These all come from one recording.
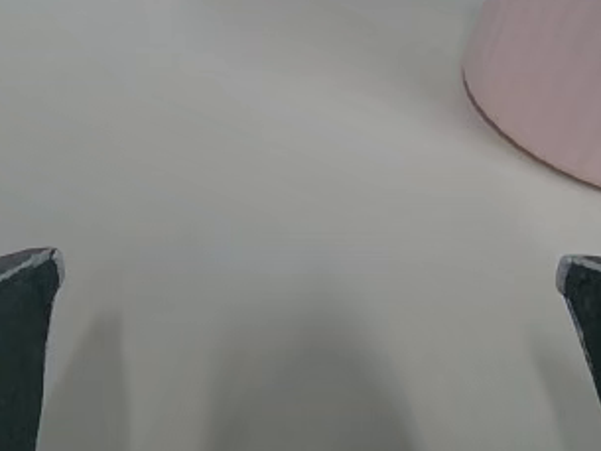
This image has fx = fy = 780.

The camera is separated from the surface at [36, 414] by 9.7 centimetres.
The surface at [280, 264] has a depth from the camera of 14.2 centimetres.
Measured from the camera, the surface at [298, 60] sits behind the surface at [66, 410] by 8.4 centimetres.
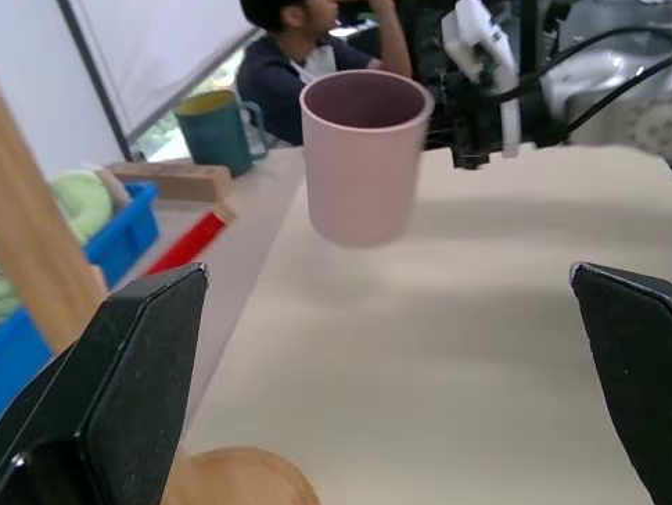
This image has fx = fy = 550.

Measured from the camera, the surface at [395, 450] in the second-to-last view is 12.0 centimetres away.
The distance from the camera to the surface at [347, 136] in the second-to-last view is 17.7 centimetres.
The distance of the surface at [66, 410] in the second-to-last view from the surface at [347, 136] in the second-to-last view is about 9.2 centimetres.
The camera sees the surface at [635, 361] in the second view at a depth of 8.1 centimetres.
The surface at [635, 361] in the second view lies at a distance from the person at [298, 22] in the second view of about 126.3 centimetres.
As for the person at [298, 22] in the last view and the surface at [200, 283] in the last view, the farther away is the person at [298, 22] in the last view.
